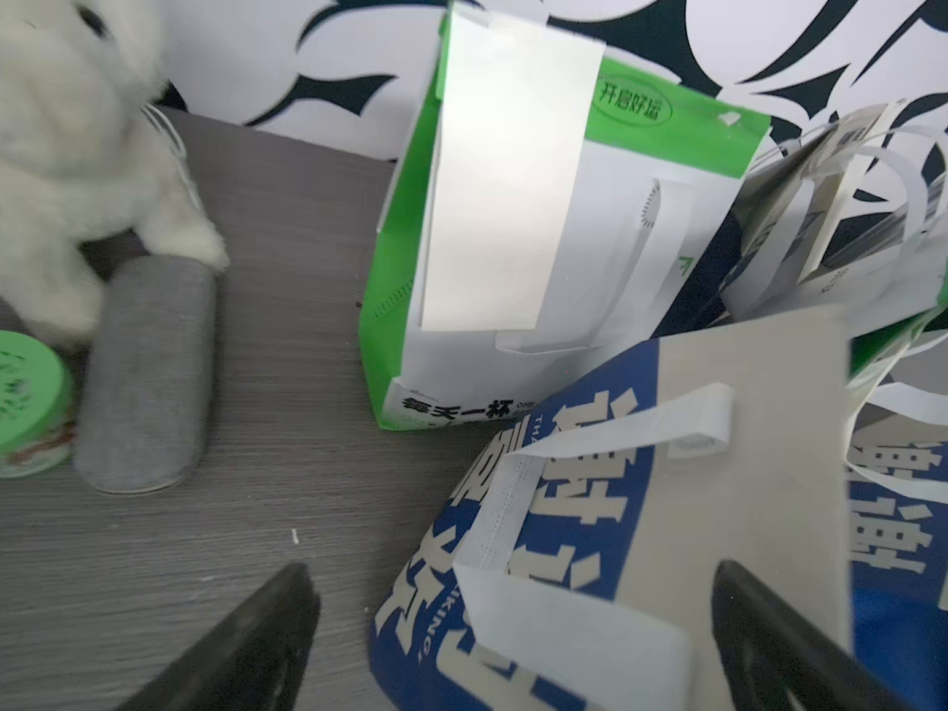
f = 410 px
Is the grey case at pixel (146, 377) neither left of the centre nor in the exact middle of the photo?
No
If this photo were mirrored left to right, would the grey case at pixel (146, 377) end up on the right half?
Yes
